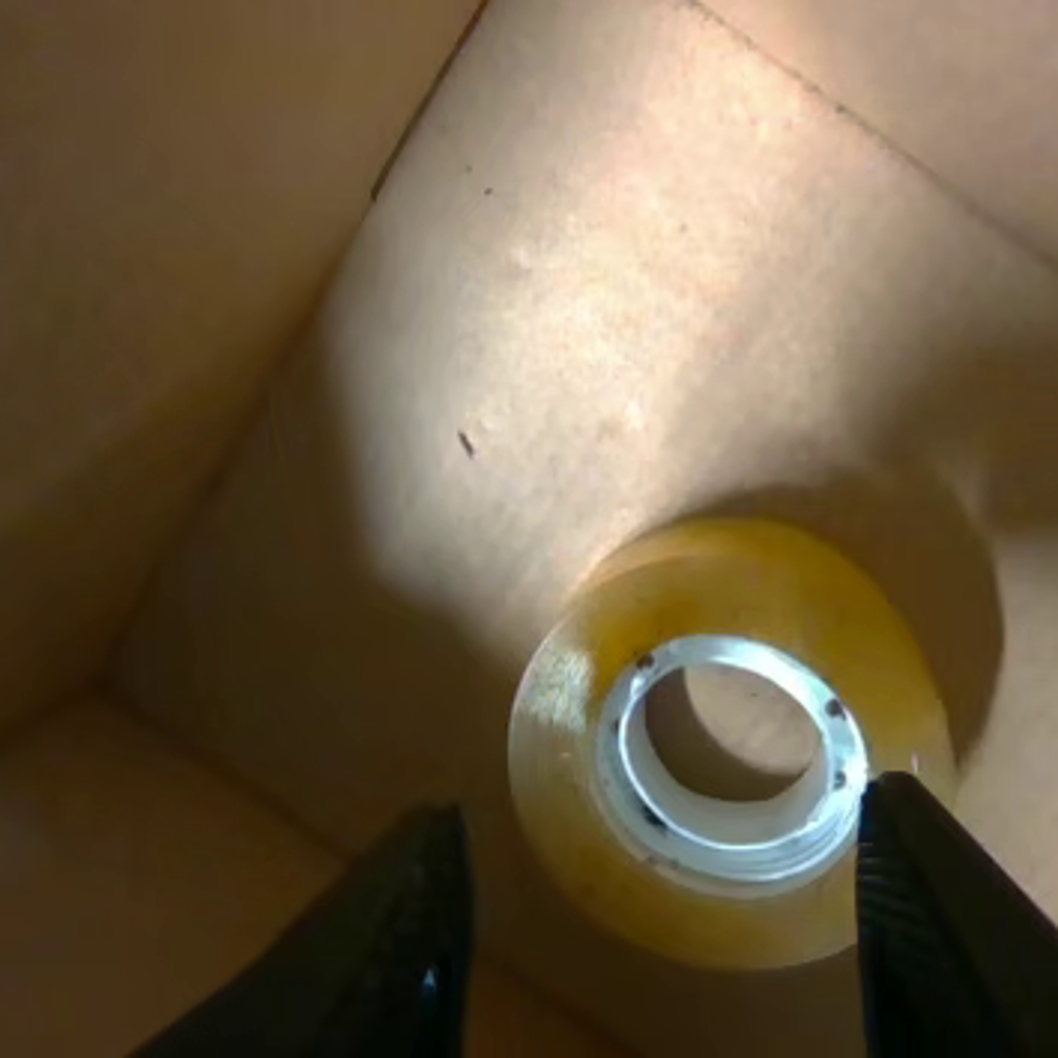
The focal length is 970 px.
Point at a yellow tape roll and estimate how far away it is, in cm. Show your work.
Pixel: (712, 877)
Edge pixels: (607, 926), (851, 564)
Size in pixels = √((851 − 607)² + (926 − 564)²) = 437 px
Actual size ≈ 5.7 cm
Depth = focal length × actual size ÷ size in pixels = 970 × 5.7 ÷ 437 = 12.7 cm
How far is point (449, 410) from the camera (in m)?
0.133
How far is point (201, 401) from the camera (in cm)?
12.3
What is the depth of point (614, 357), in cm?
12.9
